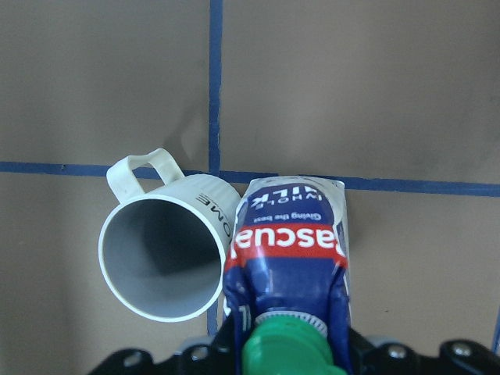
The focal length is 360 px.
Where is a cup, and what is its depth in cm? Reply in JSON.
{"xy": [166, 237], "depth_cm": 29.3}
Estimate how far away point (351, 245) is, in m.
0.30
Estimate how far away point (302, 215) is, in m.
0.15
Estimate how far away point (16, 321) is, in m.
0.36
